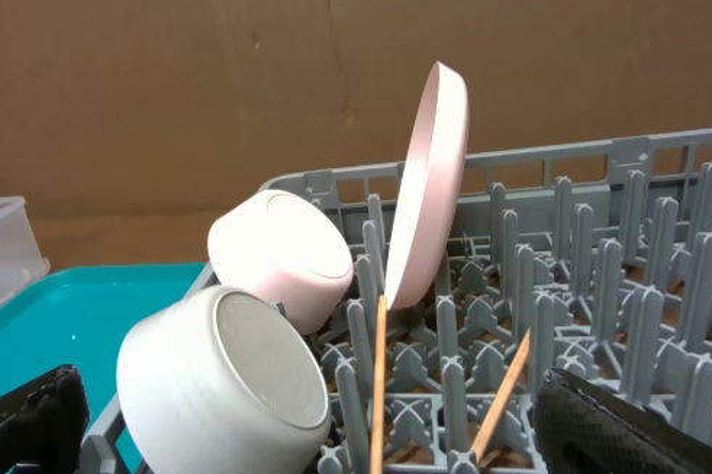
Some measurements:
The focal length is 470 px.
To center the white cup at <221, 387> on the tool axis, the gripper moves 37 millimetres left and 76 millimetres down.
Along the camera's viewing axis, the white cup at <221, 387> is 198 millimetres out.
